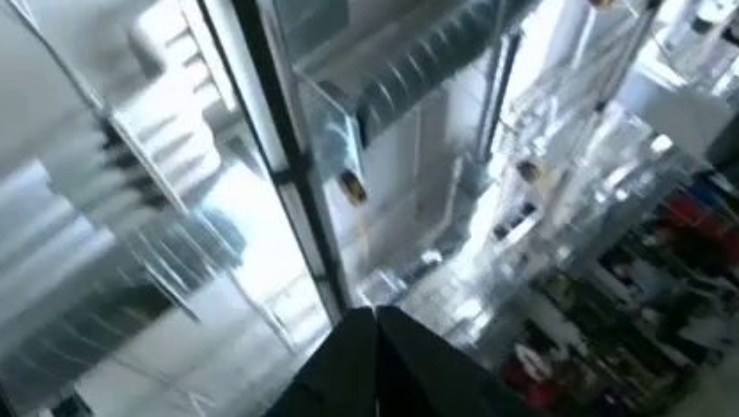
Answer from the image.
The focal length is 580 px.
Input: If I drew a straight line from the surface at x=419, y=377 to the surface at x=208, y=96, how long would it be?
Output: 5.5 ft.
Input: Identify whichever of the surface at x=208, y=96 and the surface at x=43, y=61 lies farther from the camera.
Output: The surface at x=208, y=96.
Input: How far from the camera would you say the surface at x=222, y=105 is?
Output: 5.6 ft.
